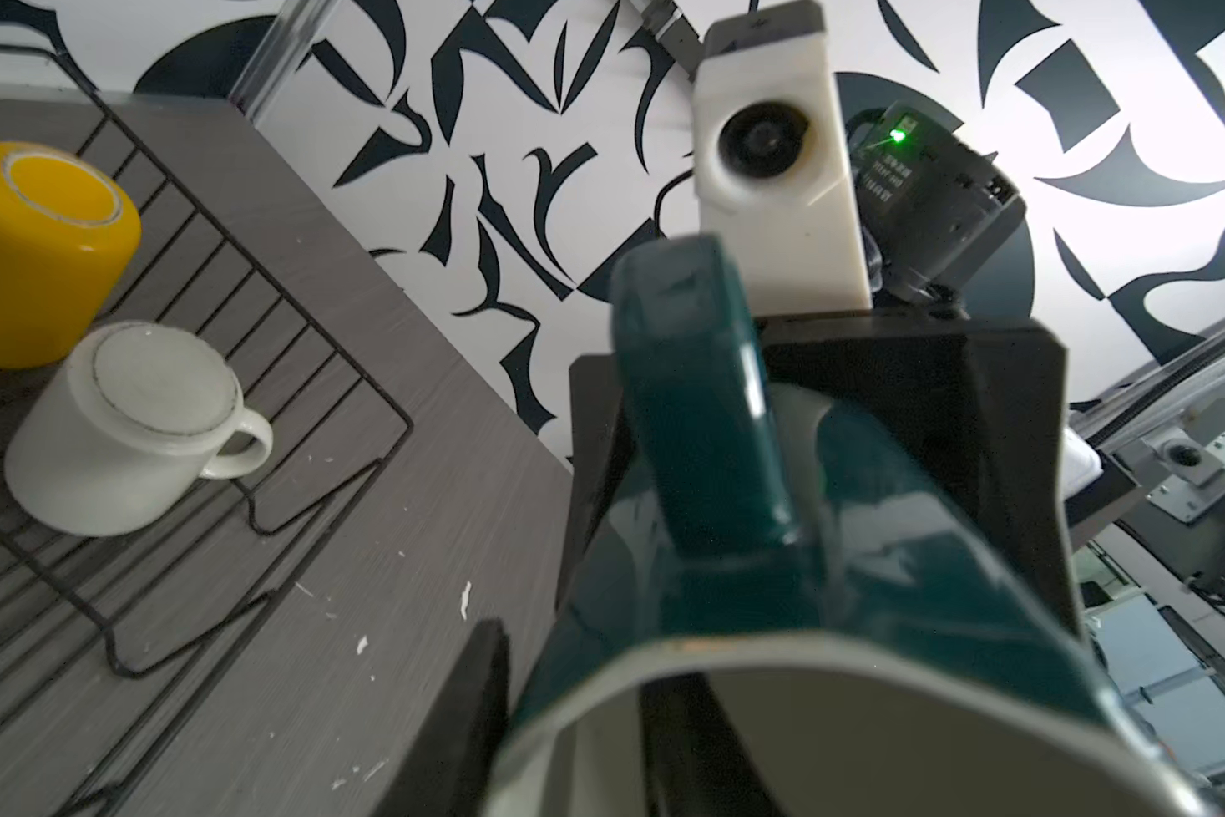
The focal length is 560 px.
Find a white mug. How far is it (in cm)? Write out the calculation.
Position in the image: (124, 431)
Opposite edges: (81, 340), (166, 510)
Size in pixels = sqrt((166 - 81)^2 + (510 - 340)^2) = 190 px
Actual size ≈ 9.8 cm
Distance = focal length * actual size / size in pixels = 560 * 9.8 / 190 = 28.9 cm
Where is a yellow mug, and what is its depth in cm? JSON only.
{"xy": [24, 240], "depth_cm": 28.4}
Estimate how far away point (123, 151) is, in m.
0.545
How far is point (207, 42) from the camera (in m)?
0.655
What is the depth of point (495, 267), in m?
0.774
